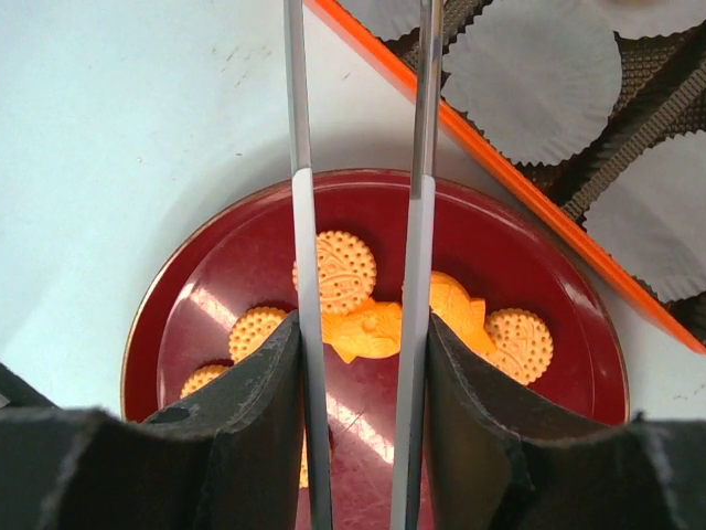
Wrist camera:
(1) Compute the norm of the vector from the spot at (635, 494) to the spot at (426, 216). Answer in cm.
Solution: Roughly 9.7 cm
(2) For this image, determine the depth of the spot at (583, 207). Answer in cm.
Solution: Roughly 22.6 cm
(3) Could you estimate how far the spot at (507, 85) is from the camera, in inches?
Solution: Roughly 9.8 in
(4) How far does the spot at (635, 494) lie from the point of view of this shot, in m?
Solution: Roughly 0.034 m
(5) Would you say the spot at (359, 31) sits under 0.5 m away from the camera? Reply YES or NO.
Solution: YES
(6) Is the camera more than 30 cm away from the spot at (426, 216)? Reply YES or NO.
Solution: NO
